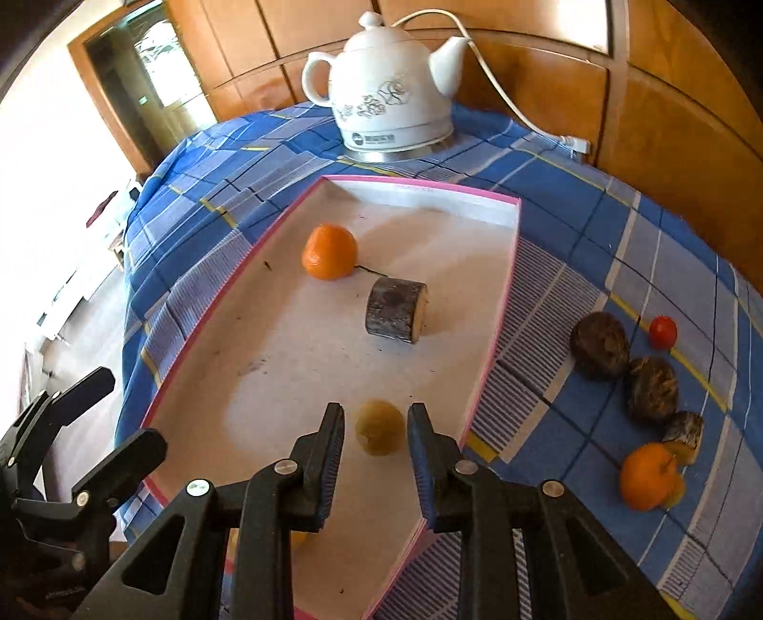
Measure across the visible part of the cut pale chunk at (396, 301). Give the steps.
Real size ≈ 3.3 cm
Opposite edges: (390, 338), (401, 279)
Size in pixels = √((401 - 390)² + (338 - 279)²) = 60 px
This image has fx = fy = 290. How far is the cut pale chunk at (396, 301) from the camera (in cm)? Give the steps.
Depth = focal length · real size / size in pixels = 290 · 3.3 / 60 = 15.9 cm
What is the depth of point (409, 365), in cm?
17.2
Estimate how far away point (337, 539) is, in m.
0.13
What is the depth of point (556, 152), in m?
0.27
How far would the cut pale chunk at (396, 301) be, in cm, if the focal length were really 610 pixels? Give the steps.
Depth = focal length · real size / size in pixels = 610 · 3.3 / 60 = 33.5 cm
